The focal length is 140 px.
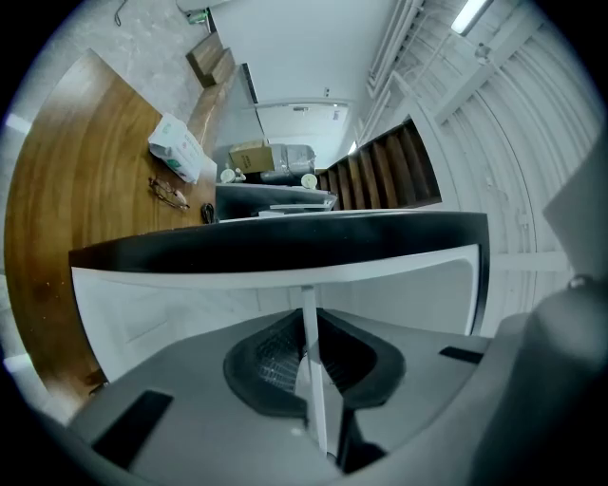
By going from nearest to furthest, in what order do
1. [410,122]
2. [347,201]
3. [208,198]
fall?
[208,198]
[410,122]
[347,201]

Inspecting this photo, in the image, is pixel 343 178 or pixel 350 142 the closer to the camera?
pixel 343 178

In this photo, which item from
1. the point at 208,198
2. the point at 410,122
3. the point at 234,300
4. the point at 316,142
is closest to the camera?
the point at 234,300

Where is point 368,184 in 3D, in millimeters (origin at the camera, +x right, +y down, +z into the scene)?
(1003, -929, 2158)

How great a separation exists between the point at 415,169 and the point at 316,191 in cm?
163.4

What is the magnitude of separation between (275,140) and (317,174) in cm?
159.3

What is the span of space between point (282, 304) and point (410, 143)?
2.466 m

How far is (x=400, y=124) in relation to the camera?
153.9cm

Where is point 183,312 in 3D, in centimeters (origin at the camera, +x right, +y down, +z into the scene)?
(-27.0, 15.8, 23.9)

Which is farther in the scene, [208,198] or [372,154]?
[372,154]

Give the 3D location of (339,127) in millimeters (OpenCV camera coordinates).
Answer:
(828, -2878, 3025)

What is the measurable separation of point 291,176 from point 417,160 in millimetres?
1812

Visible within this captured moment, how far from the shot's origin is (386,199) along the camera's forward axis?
6.425 feet

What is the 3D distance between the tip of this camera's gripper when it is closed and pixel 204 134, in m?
1.592

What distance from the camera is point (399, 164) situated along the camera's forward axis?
5.708 ft

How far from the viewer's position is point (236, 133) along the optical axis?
1.555 m

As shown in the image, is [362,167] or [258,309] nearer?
[258,309]

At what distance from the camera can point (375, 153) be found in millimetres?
1984

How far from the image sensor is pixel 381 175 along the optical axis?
1.969 m

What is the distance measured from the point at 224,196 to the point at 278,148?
122.3cm

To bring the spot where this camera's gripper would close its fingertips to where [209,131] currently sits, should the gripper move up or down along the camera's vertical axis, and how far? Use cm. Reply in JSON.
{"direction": "up", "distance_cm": 108.1}

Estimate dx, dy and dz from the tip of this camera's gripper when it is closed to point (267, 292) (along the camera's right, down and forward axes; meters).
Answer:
(-0.084, 0.047, 0.153)

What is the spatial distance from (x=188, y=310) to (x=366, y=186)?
8.469ft

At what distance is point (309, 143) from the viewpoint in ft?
11.621

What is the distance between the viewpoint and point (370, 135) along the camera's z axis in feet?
7.951

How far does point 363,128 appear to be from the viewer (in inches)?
101.33

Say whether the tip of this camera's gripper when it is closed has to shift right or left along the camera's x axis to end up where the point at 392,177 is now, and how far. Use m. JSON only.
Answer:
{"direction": "right", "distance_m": 1.325}
